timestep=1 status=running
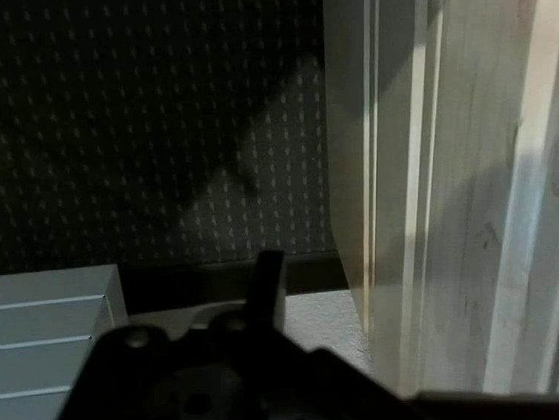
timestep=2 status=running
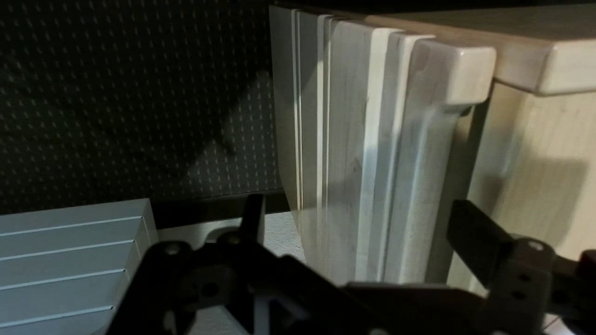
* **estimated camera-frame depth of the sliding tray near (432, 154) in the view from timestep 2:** 7.0 inches.
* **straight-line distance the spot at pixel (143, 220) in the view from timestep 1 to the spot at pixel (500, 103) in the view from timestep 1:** 30.8 inches.
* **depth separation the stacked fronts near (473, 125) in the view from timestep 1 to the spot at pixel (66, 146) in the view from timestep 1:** 24.4 inches.
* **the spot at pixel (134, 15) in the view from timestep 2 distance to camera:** 29.1 inches.
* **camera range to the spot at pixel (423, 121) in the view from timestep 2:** 6.7 inches.
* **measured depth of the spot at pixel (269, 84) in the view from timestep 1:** 32.8 inches.
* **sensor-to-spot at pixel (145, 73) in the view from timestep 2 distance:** 31.3 inches.
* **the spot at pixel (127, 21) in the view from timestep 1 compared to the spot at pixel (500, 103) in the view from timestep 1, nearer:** The spot at pixel (500, 103) in the view from timestep 1.
